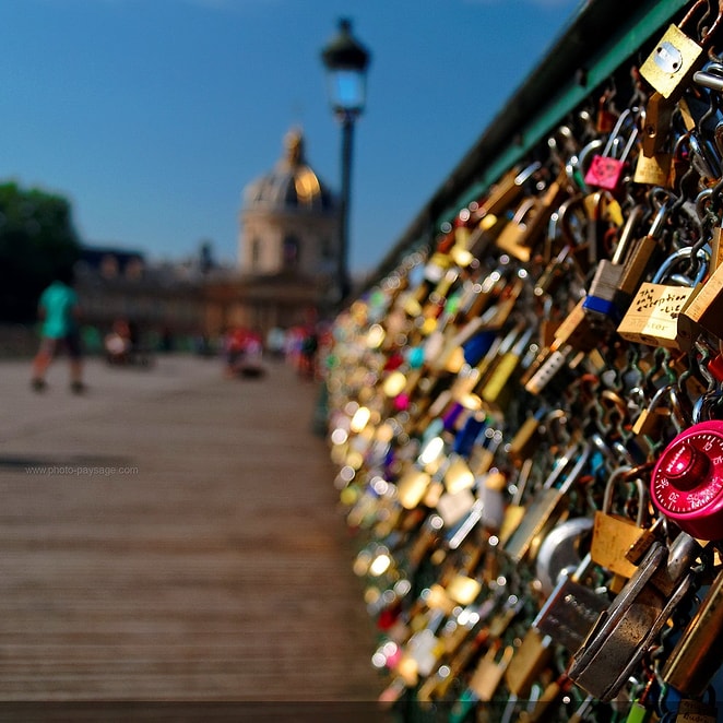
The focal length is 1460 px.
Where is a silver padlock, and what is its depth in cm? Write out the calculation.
Position in the image: (635, 619)
Edge pixels: (587, 691), (689, 536)
Span in the image = sqrt((689 - 587)**2 + (691 - 536)**2) = 186 px
Physical span ~ 7.9 cm
Depth = focal length * physical span / span in the image = 1460 * 7.9 / 186 = 62.0 cm
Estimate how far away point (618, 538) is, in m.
0.676
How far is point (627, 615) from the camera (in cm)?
62.2
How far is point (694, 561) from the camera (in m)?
0.620
